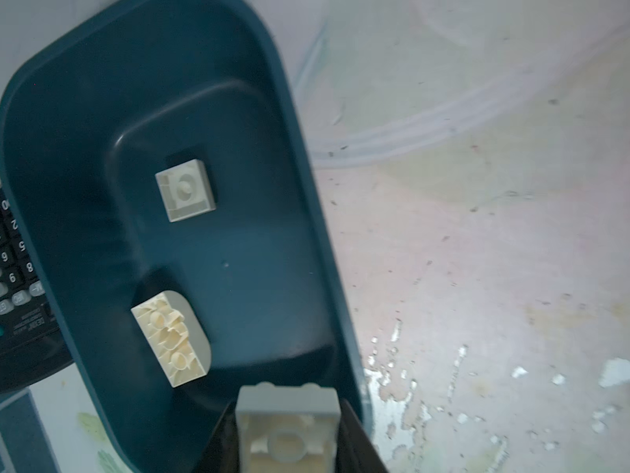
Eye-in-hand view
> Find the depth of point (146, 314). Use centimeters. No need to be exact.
About 18 centimeters.
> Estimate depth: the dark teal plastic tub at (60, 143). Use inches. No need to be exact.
About 6 inches.
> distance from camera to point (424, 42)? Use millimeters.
About 168 millimeters.
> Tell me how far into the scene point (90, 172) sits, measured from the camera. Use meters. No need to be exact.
About 0.18 meters.
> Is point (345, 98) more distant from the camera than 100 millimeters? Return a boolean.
True
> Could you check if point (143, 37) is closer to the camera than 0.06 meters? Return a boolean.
False
